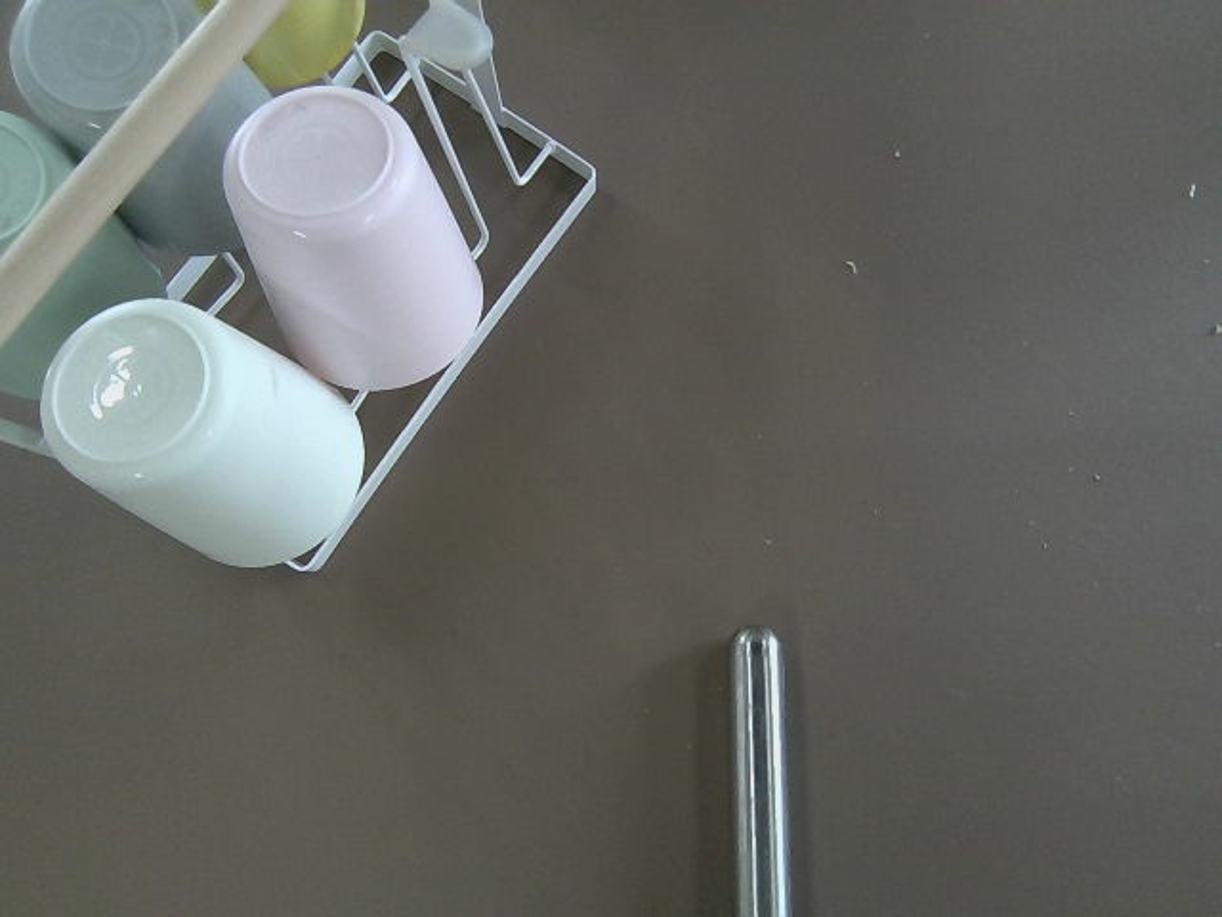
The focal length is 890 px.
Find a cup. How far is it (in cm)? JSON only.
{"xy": [176, 415], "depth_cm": 24.4}
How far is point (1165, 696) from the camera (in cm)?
39.7
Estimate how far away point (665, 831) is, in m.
0.39
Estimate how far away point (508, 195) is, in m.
0.43
